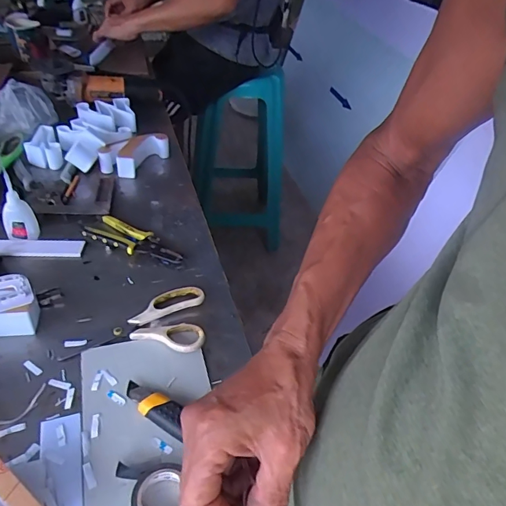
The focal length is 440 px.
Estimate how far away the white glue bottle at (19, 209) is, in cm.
63.3
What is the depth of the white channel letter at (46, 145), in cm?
82.2
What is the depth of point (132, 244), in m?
0.656
